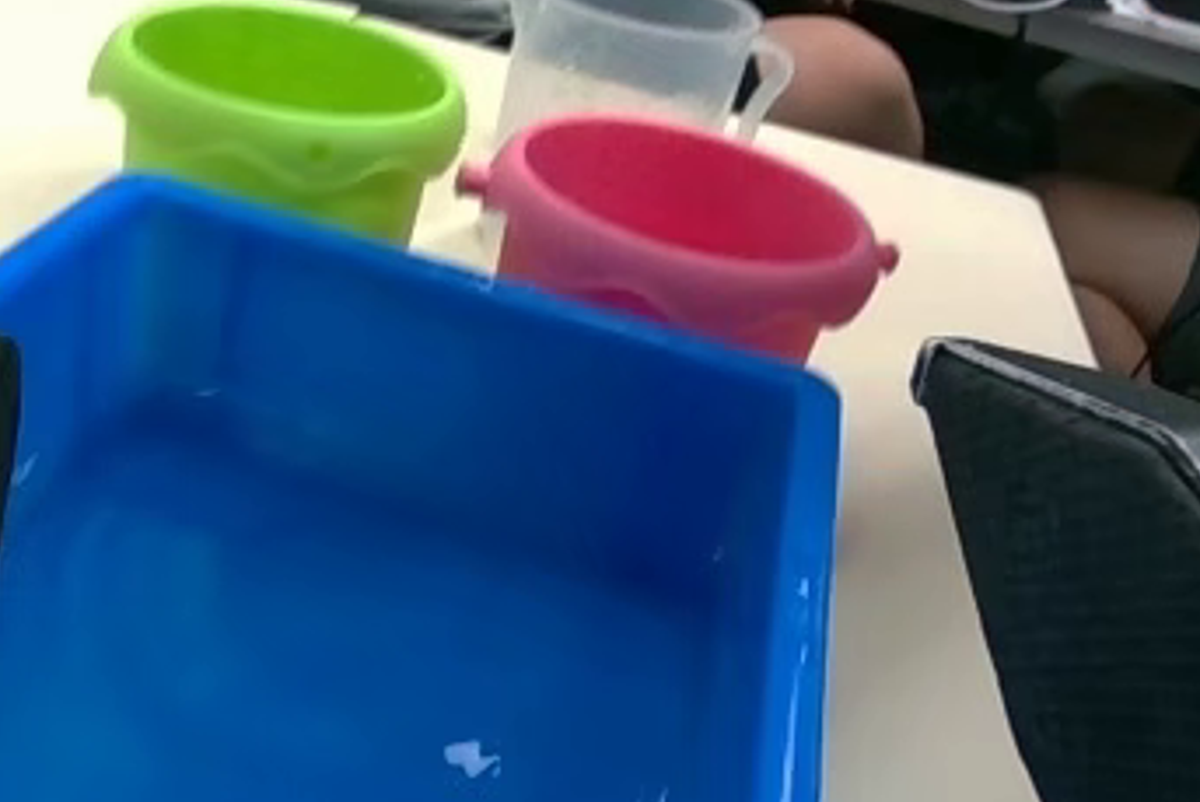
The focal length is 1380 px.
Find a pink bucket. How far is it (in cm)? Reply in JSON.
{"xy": [697, 204], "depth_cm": 45.5}
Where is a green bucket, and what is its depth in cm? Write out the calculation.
Pixel: (316, 120)
Opposite edges: (102, 54), (452, 153)
Size in pixels = √((452 - 102)² + (153 - 54)²) = 364 px
True size ≈ 11.1 cm
Distance from the camera = focal length × true size / size in pixels = 1380 × 11.1 / 364 = 42.1 cm
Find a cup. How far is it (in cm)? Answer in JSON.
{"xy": [610, 33], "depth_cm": 51.1}
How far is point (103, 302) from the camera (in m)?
0.355
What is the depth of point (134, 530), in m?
0.352
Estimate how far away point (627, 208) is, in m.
0.456
